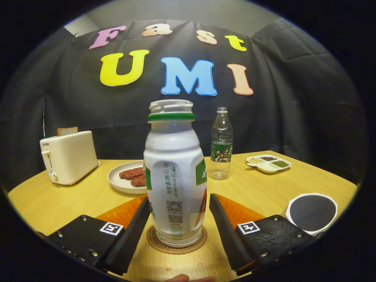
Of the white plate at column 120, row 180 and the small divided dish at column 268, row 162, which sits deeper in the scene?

the small divided dish

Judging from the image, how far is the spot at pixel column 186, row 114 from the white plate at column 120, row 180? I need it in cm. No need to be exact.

roughly 29 cm

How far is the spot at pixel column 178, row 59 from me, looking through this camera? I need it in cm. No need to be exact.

roughly 64 cm

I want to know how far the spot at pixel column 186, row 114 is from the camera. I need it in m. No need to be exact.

roughly 0.10 m

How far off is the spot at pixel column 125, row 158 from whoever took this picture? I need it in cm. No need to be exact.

roughly 64 cm

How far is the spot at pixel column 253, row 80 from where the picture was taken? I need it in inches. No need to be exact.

roughly 29 in

